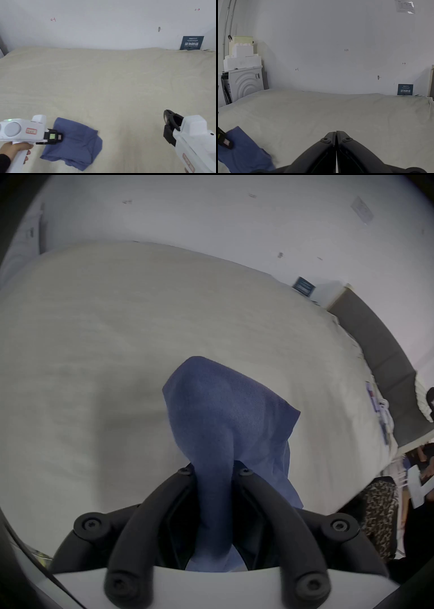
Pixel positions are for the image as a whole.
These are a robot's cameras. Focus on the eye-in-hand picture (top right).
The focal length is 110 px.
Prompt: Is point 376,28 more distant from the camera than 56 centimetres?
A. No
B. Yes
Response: B

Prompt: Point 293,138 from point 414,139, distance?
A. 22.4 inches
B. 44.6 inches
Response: A

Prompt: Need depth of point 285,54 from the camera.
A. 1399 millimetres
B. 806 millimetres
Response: A

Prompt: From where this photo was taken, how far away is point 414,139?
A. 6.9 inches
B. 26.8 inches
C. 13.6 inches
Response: C

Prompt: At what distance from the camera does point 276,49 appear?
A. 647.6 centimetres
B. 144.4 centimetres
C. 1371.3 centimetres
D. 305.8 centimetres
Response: B

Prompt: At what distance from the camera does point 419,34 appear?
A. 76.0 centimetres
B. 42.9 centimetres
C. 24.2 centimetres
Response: A

